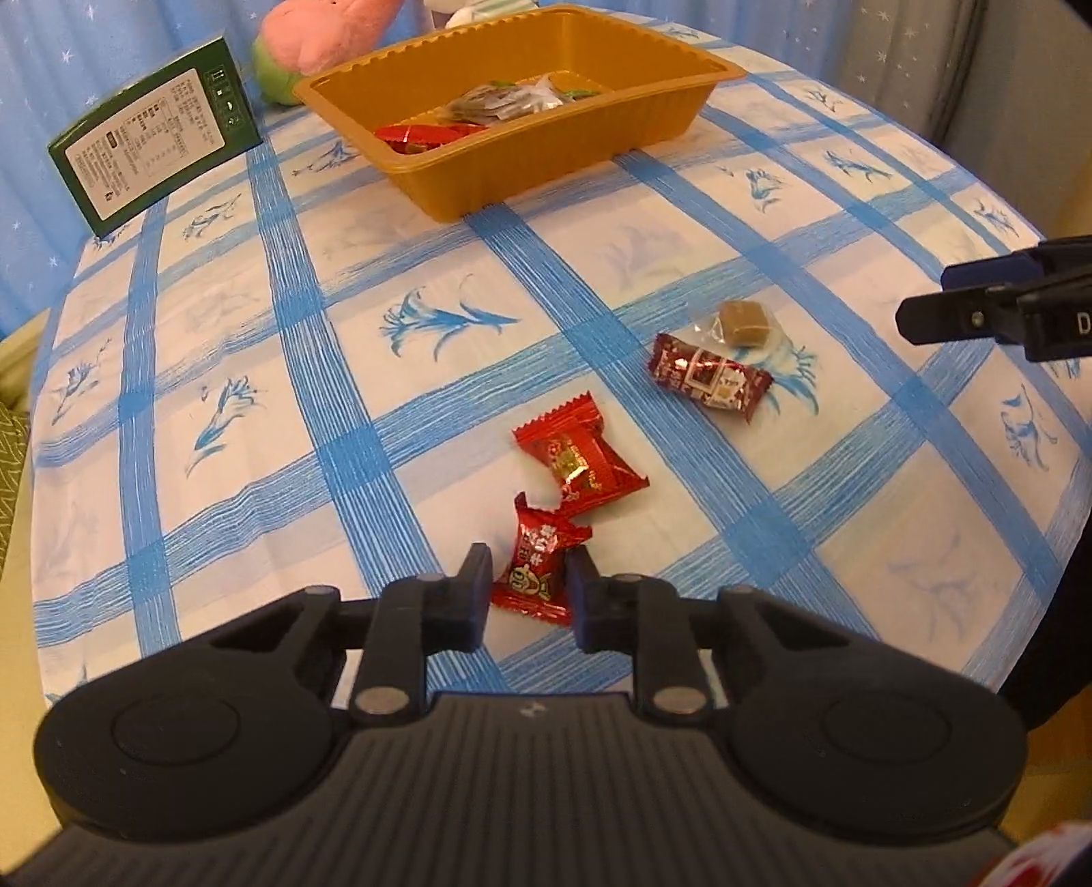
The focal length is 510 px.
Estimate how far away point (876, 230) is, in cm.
26.2
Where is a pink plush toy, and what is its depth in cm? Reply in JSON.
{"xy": [305, 38], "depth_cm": 36.3}
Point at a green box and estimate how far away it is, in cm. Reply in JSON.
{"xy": [179, 121], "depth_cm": 32.1}
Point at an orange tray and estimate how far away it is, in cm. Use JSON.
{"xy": [559, 41], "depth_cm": 36.9}
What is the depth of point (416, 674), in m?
0.07
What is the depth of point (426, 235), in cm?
27.4
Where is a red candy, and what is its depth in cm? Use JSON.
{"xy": [532, 589], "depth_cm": 15.6}
